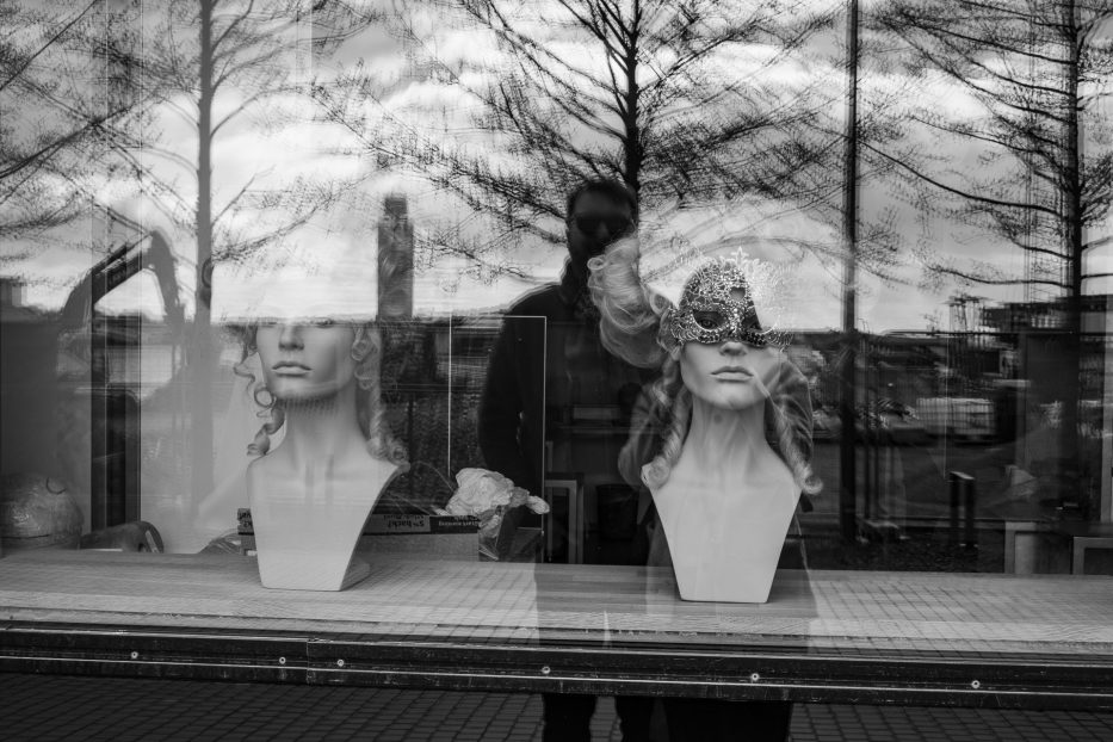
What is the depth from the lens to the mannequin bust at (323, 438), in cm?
152.7
